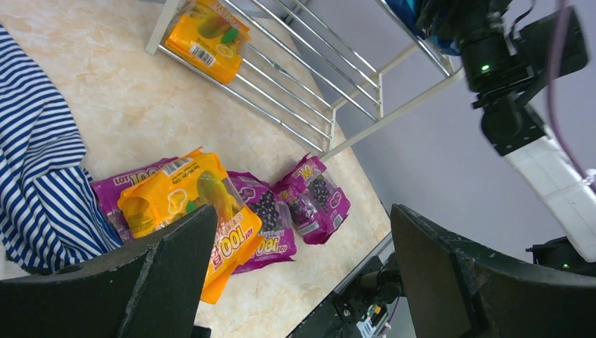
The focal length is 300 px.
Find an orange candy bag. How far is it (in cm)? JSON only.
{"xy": [191, 183], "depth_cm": 39.6}
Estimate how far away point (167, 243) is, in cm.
9.5
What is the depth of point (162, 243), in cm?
9.2
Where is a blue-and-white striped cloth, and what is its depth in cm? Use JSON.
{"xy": [56, 232], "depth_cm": 35.1}
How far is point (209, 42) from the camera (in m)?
0.562
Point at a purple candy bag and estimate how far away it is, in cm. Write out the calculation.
Position in the image: (317, 201)
Edges: (291, 170), (334, 231)
Size in pixels = √((334 − 291)² + (231 − 170)²) = 75 px
True size ≈ 15.1 cm
Depth = focal length × true size ÷ size in pixels = 300 × 15.1 ÷ 75 = 60.4 cm
